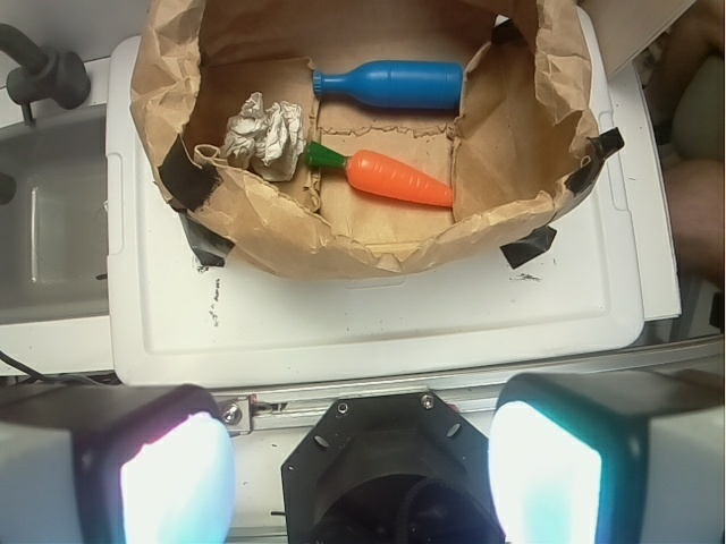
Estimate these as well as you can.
distance camera the box seen at (284, 244)
[m]
0.166
Estimate depth: the carrot seen at (397, 178). [m]
0.265
Distance of the surface at (174, 314) from the lens? [m]
0.283
Compute the norm of the vector from the box seen at (284, 244) to the carrot seen at (397, 178). [m]
0.131
please estimate depth for the surface at (448, 464)
[m]
0.226
Is the surface at (75, 177) nearer to the camera than the surface at (539, 313), or the other way round?
surface at (539, 313)
Report the depth value at the surface at (69, 374). [m]
0.293
